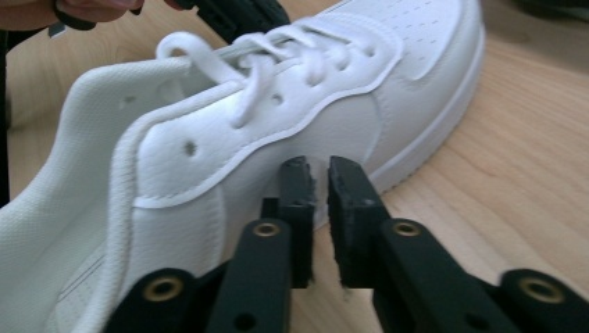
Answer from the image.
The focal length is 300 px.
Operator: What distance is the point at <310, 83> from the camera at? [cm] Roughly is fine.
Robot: 10
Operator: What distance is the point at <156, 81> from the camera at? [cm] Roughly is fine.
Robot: 10
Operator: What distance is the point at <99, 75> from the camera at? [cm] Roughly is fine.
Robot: 9
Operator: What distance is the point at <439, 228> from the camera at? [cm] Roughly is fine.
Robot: 14
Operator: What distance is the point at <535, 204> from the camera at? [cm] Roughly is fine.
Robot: 14
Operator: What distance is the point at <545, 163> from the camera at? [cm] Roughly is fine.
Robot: 15
